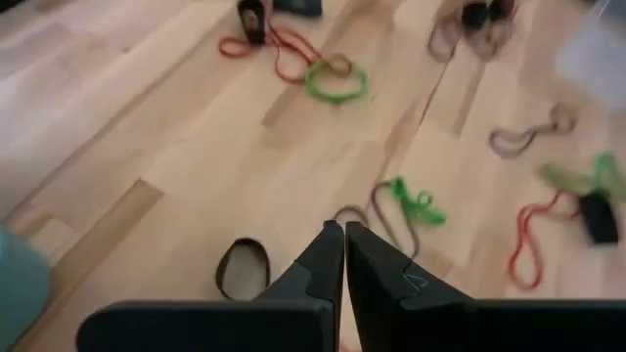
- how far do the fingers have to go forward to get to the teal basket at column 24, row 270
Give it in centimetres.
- 4.9 cm
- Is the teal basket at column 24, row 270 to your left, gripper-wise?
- yep
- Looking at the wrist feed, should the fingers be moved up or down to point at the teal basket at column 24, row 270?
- down
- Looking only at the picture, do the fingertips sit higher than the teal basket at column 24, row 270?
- yep
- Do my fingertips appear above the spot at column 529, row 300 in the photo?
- yep
